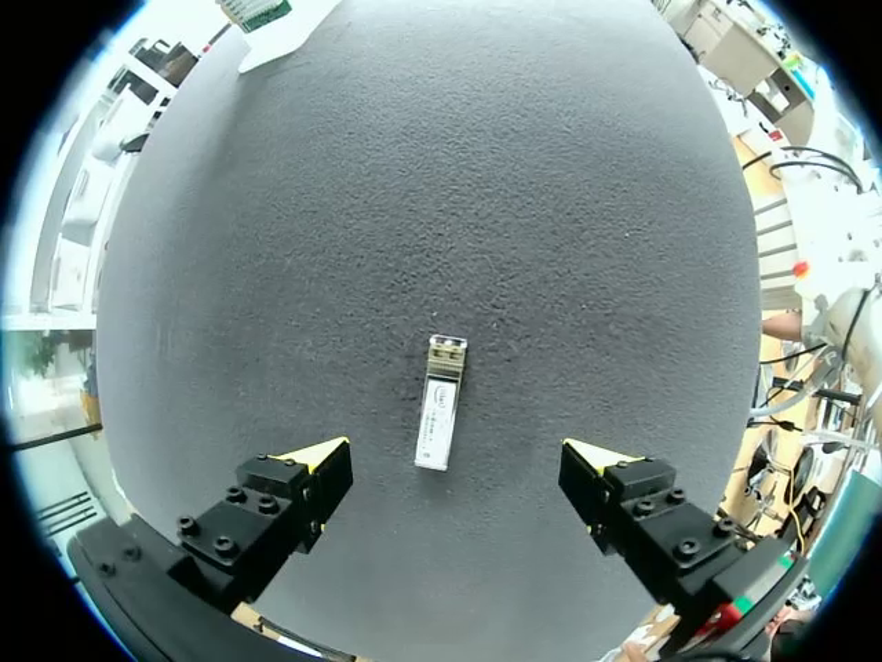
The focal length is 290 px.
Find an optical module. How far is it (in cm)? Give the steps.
Location: (438, 421)
Edge pixels: (421, 400), (457, 405)
Span in pixels = √((457 − 421)² + (405 − 400)²) = 36 px
Physical span ≈ 1.4 cm
Depth = focal length × physical span ÷ span in pixels = 290 × 1.4 ÷ 36 = 11.3 cm
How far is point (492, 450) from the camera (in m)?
0.116
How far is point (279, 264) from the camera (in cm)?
12.2
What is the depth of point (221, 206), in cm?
12.6
